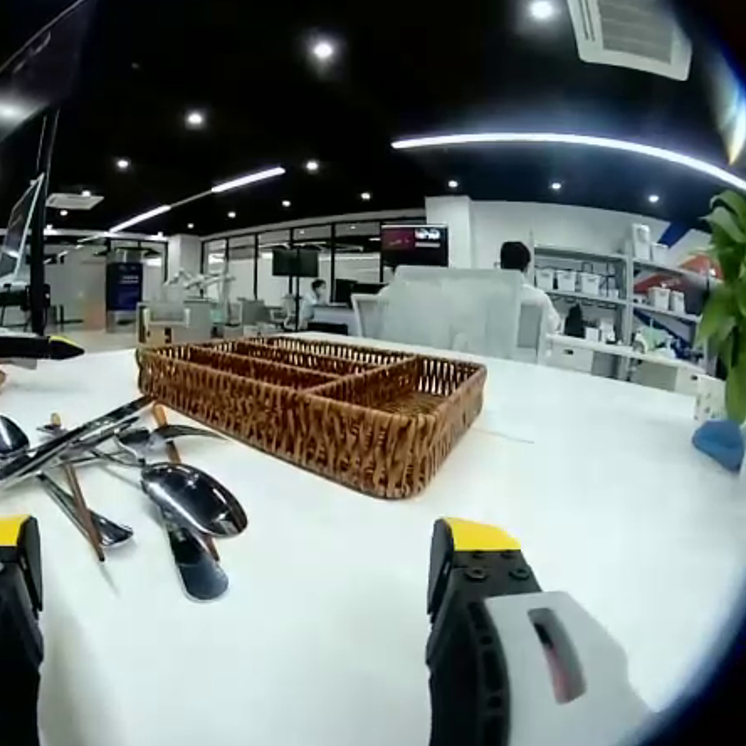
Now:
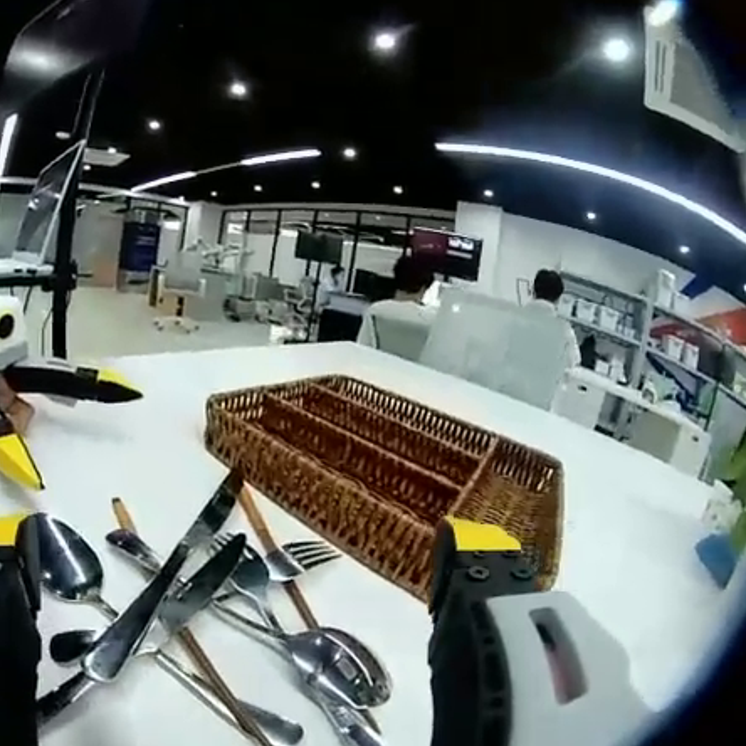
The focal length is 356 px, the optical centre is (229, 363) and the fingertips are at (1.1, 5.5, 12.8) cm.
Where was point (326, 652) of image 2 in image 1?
[177, 477]
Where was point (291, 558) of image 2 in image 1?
[174, 429]
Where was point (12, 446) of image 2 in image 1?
out of view
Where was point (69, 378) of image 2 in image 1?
[30, 342]
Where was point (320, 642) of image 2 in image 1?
[172, 471]
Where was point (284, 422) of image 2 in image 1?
[208, 362]
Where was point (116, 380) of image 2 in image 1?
[66, 339]
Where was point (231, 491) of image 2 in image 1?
[141, 402]
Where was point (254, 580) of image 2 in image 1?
[137, 440]
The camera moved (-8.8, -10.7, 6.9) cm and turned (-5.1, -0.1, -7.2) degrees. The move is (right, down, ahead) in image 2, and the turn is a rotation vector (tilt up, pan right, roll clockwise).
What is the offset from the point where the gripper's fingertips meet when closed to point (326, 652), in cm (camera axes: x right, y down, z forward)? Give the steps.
Same point in image 1: (177, 477)
Lens distortion: too large to triangulate
Depth: about 13.5 cm
Right of the camera: about 5.1 cm
Down from the camera: about 15.3 cm
Offset = (right, down, depth) - fingertips = (5.1, 15.3, 13.5) - (1.1, 5.5, 12.8) = (4.0, 9.8, 0.7) cm
Would the fingertips close on that exact spot? no
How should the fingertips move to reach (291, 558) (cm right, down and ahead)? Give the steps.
Same point in image 1: (174, 429)
Lens distortion: too large to triangulate
Depth: about 20.6 cm
Right of the camera: about 4.1 cm
Down from the camera: about 12.9 cm
Offset = (right, down, depth) - fingertips = (4.1, 12.9, 20.6) - (1.1, 5.5, 12.8) = (3.0, 7.4, 7.8) cm
Would the fingertips close on that exact spot? no
